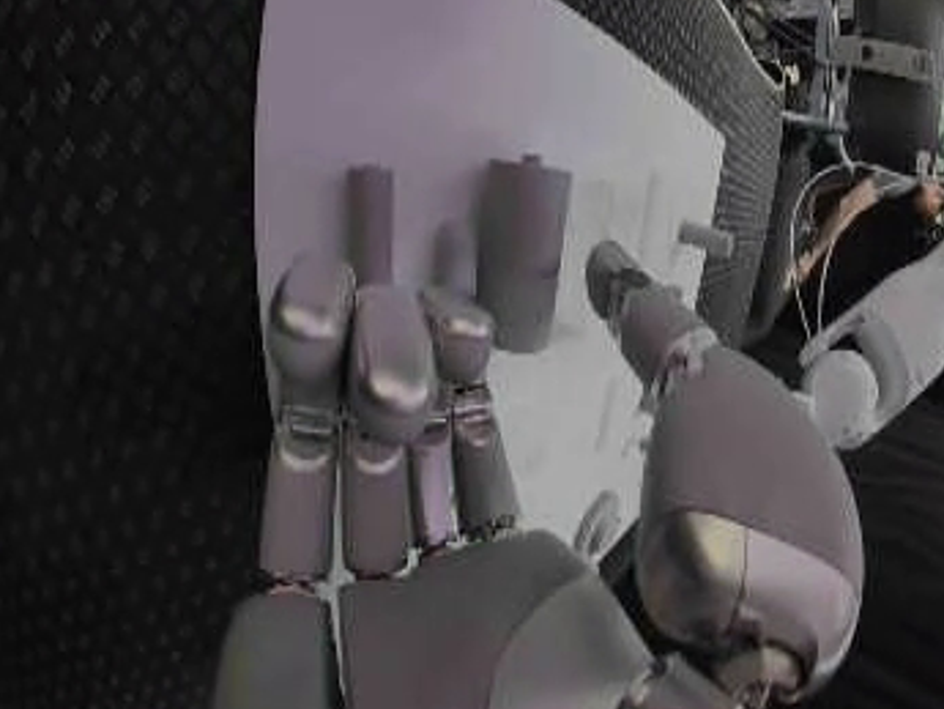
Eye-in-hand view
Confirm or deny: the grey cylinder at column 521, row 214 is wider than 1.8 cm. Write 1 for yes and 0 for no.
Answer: 1
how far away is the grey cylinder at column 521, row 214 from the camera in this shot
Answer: 13.2 cm
